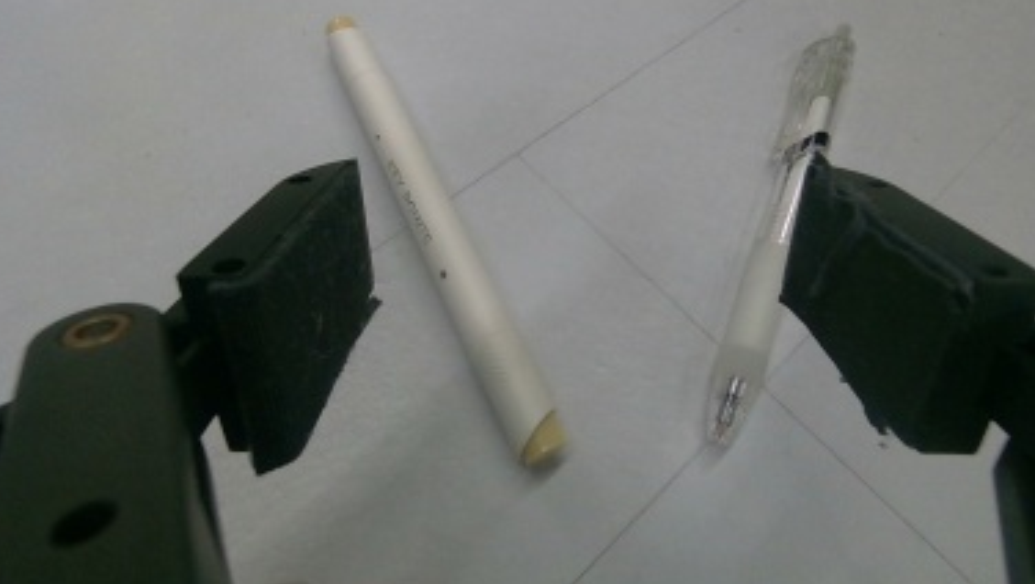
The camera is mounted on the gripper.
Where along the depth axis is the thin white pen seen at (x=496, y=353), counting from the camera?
14.4 centimetres

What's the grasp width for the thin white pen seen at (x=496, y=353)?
1.2 centimetres

